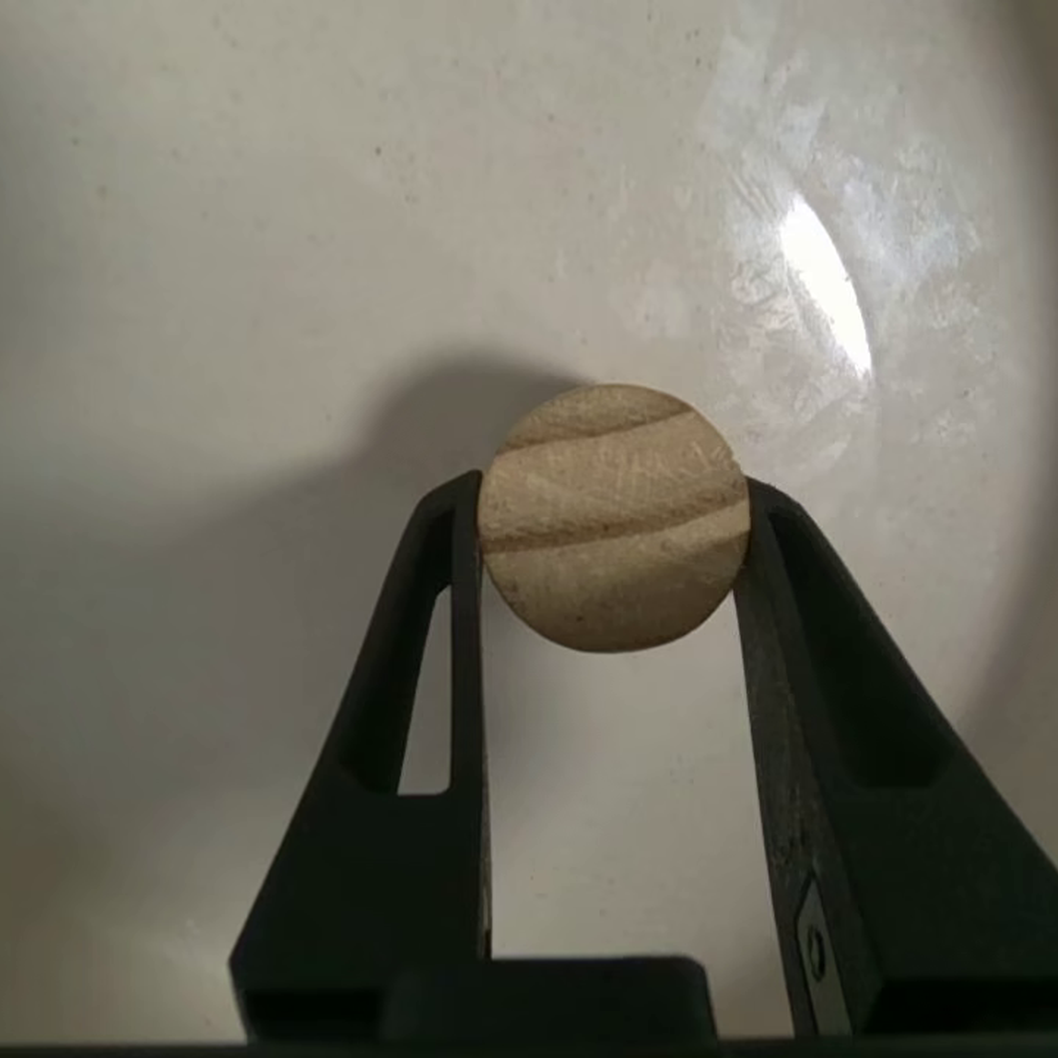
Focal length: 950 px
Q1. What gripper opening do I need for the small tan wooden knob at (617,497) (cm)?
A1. Approximately 3.1 centimeters.

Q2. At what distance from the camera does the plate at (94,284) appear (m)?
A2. Its depth is about 0.126 meters.

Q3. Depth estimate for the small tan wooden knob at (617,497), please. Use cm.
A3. Looks like 10.9 centimeters.

